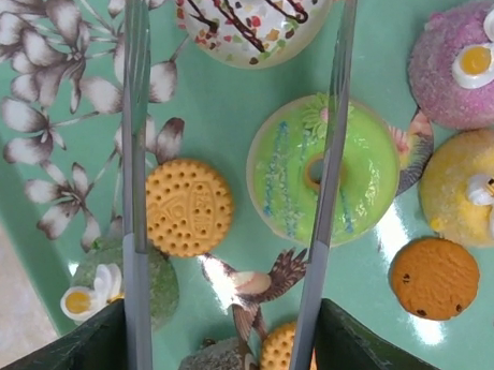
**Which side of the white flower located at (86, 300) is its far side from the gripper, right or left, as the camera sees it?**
Left.

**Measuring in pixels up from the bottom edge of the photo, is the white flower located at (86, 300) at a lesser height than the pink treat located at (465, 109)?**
Yes.

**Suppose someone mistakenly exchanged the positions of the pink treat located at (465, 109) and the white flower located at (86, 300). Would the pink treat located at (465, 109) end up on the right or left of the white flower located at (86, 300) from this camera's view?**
Left.

